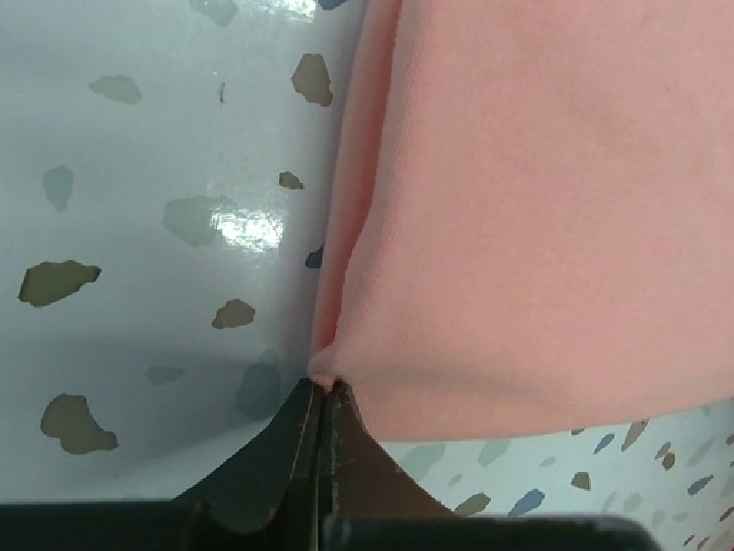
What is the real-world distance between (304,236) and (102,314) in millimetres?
47

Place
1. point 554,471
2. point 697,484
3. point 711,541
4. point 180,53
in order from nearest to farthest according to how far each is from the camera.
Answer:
1. point 180,53
2. point 554,471
3. point 697,484
4. point 711,541

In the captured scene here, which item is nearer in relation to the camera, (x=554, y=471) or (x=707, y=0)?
(x=707, y=0)

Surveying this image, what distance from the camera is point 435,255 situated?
14.1cm

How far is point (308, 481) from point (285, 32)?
0.280 feet

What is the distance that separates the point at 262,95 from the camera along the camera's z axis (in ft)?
0.38

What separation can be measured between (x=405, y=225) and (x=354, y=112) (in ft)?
0.09

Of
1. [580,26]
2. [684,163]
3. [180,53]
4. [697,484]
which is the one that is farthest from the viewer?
[697,484]

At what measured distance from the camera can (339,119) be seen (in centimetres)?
12.5

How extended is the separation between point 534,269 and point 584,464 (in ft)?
0.38

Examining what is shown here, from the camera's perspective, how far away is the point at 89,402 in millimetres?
122

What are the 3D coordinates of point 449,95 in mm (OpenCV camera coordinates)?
(19, -41, 128)

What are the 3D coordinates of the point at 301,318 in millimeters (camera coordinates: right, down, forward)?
(-17, 11, 140)

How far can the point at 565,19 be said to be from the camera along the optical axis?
134 mm

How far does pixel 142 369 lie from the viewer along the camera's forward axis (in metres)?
0.12

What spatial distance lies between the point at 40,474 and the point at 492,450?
5.60 inches

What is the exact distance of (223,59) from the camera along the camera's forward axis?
0.11 meters

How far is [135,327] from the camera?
121 mm

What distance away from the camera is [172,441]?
5.36 inches

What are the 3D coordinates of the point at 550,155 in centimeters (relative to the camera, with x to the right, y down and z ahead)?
(4.8, -3.1, 14.7)

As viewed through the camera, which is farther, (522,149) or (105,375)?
(522,149)

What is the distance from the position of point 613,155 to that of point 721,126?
0.143 feet

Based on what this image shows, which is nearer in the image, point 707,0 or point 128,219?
point 128,219
